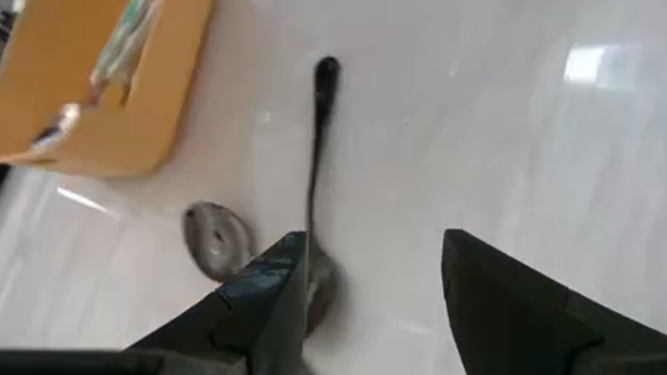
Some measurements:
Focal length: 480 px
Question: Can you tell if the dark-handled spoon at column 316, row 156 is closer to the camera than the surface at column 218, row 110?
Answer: yes

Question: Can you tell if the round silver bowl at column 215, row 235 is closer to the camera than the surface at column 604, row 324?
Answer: no

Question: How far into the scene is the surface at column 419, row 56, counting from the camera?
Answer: About 0.26m.

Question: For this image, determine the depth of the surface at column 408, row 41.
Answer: It's roughly 0.27m from the lens.

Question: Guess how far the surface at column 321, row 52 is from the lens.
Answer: It's roughly 0.30m from the lens.

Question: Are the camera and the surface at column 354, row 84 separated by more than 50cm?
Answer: no

